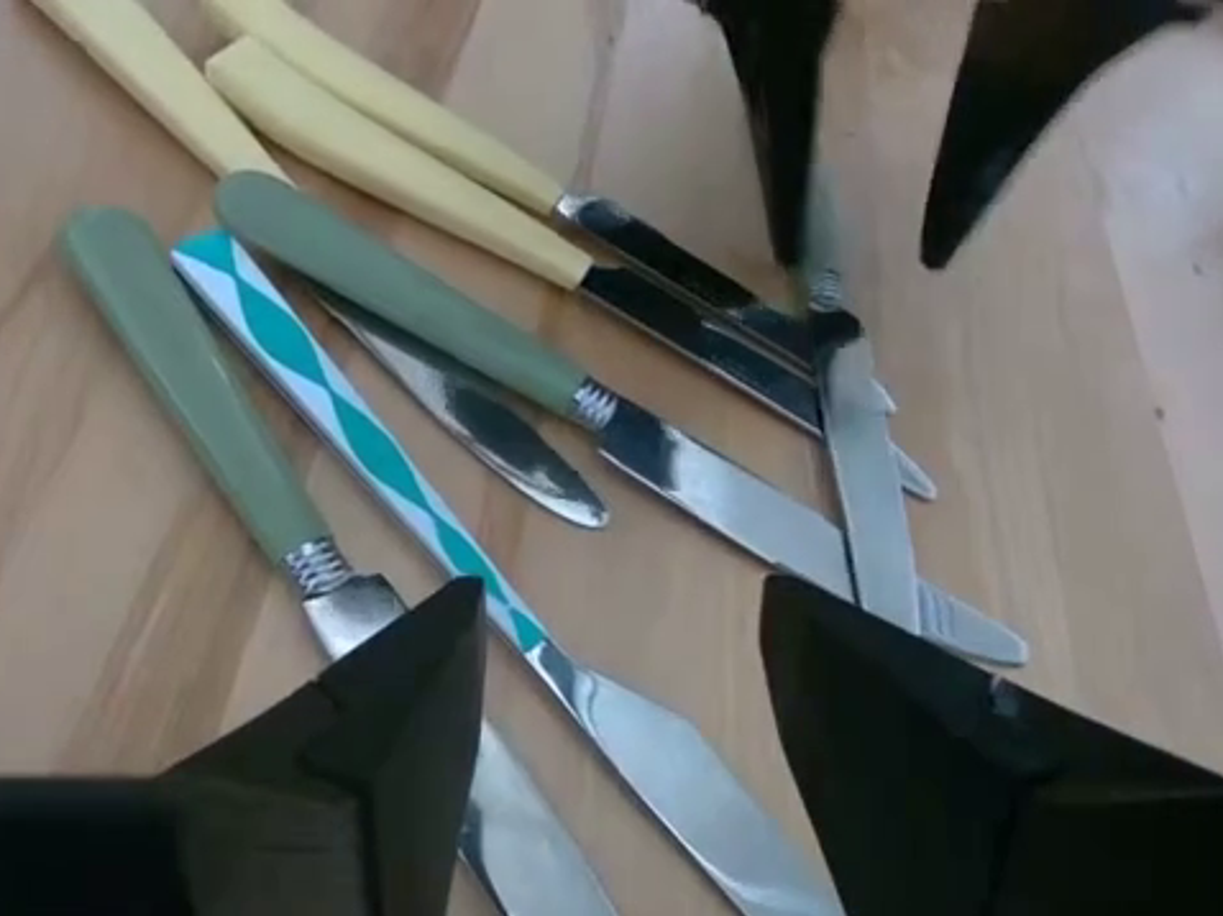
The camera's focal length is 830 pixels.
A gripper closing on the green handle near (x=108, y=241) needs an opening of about 1.5 centimetres.
